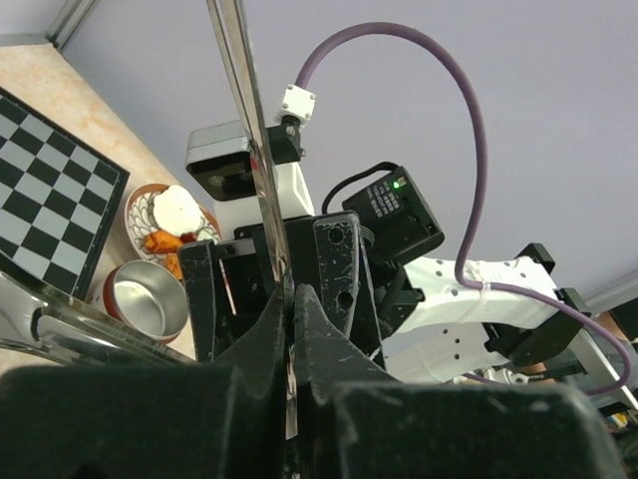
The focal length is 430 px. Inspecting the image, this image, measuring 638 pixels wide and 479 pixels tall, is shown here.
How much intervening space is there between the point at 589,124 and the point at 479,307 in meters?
0.480

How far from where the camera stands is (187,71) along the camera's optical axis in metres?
0.778

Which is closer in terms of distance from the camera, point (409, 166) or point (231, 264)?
point (231, 264)

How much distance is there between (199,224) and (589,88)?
667 mm

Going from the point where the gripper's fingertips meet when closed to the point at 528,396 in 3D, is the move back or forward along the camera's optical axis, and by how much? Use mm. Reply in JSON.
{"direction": "back", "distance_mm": 109}

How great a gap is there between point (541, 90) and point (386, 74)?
24.9 centimetres

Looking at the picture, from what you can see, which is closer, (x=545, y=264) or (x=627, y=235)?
(x=545, y=264)

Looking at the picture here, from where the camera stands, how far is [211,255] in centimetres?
23.8

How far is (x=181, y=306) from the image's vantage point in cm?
56.8

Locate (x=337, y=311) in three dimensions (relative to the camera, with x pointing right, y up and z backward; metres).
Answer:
(0.009, -0.036, -0.218)

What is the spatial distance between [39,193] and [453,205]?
66.4 centimetres

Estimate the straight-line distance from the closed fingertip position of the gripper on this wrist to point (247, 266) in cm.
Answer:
10.9

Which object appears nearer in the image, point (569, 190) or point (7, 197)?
point (7, 197)

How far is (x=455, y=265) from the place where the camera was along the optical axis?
41.9 cm

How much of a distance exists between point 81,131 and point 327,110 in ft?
1.356

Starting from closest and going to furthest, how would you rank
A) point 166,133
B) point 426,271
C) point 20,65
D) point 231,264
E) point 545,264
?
point 231,264 → point 426,271 → point 545,264 → point 20,65 → point 166,133

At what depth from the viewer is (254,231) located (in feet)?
0.804

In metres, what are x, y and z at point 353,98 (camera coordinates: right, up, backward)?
(0.059, 0.246, -0.755)

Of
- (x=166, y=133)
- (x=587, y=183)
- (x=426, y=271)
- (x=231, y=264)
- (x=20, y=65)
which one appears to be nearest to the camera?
(x=231, y=264)

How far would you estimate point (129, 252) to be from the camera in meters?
0.606

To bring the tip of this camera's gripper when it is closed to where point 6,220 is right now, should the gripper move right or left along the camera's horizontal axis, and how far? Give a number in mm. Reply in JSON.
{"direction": "left", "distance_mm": 344}

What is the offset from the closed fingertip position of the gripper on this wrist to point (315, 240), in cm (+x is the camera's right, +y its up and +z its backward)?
(0.7, 1.9, -7.7)

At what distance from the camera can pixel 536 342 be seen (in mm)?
484

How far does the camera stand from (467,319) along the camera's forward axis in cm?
43.2

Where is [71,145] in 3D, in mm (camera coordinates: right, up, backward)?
(-362, 138, -605)

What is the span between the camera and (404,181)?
304mm

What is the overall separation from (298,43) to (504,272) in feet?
1.693
